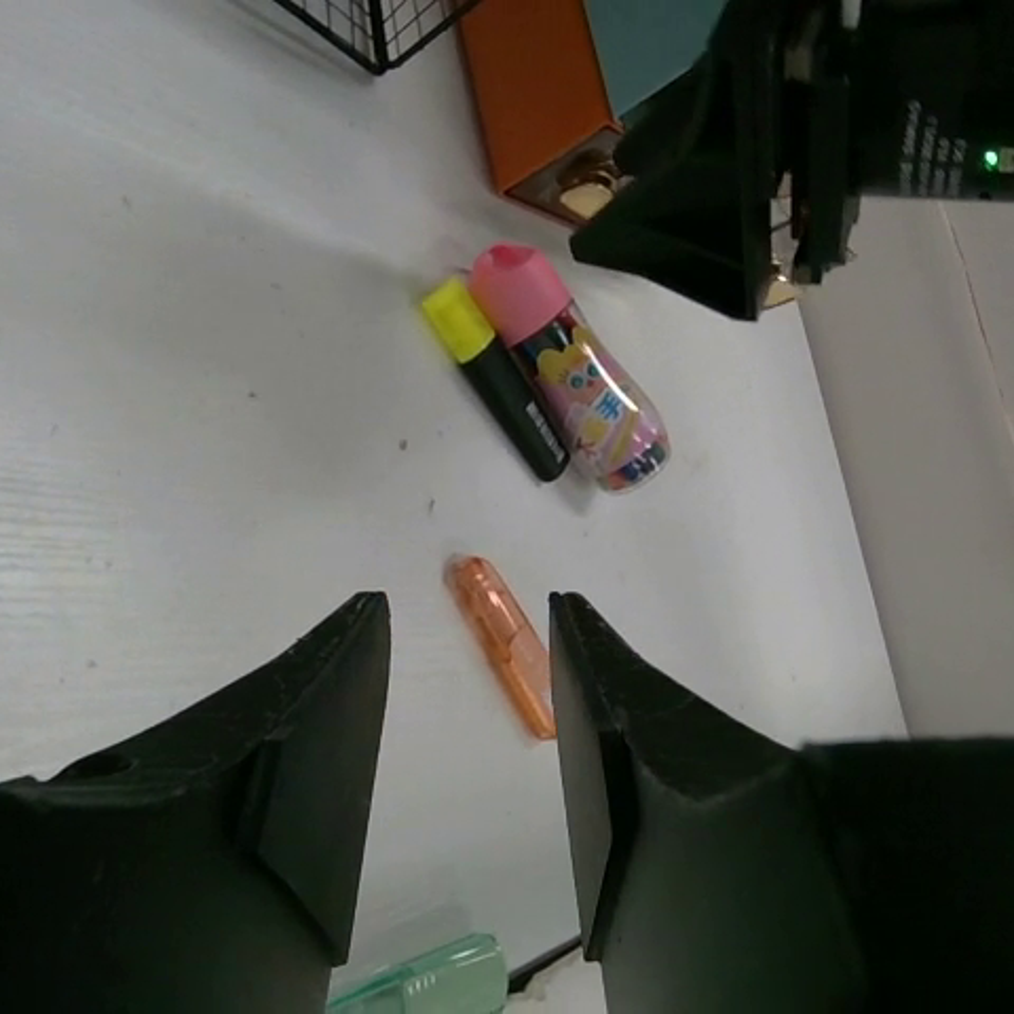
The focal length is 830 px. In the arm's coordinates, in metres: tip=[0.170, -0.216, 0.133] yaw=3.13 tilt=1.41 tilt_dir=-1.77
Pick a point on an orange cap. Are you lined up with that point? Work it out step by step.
Orange cap: pixel (503, 645)
Spot straight below the gripper: (130, 712)
Gap right in the picture: about 0.144 m
Gap up in the picture: about 0.048 m
Picture right, in the arm's axes = (cos(yaw), sin(yaw)) = (cos(3.13), sin(3.13)) = (-1.000, 0.012)
Picture up, in the arm's axes = (-sin(yaw), cos(yaw)) = (-0.012, -1.000)
Move = gap right * picture right + gap up * picture up = 0.144 * (-1.000, 0.012) + 0.048 * (-0.012, -1.000) = (-0.145, -0.046) m
Target = tip + move = (0.170, -0.216) + (-0.145, -0.046) = (0.025, -0.262) m
Distance to move = sqrt((-0.145)^2 + (-0.046)^2) = 0.152 m
Lined up (within 0.02 m)? 0.152 >= 0.02, so no
